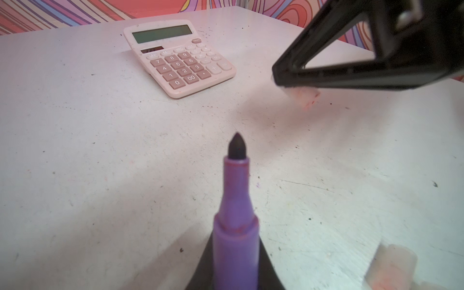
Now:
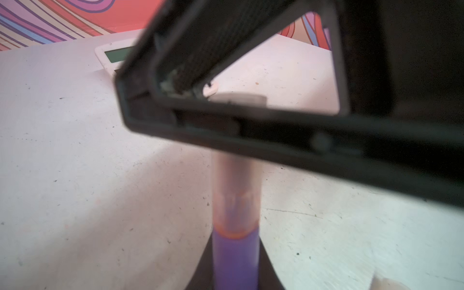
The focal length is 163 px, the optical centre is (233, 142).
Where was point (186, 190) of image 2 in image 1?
[207, 159]
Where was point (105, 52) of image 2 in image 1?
[132, 33]
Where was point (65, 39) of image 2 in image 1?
[91, 22]
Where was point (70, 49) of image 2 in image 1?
[97, 31]
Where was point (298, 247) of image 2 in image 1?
[310, 214]
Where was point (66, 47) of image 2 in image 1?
[93, 29]
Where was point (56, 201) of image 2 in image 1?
[96, 159]
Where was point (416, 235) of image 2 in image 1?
[424, 213]
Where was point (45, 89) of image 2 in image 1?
[78, 66]
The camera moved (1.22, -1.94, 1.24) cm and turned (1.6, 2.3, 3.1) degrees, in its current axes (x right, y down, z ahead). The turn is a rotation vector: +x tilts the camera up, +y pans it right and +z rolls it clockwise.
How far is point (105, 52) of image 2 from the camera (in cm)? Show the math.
Match in image 1: (132, 33)
Lens distortion: small, but non-square pixels can throw off triangulation
Estimated depth ≈ 23.2 cm
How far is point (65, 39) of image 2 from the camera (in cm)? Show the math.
Match in image 1: (91, 22)
Lens distortion: small, but non-square pixels can throw off triangulation
Estimated depth ≈ 36.9 cm
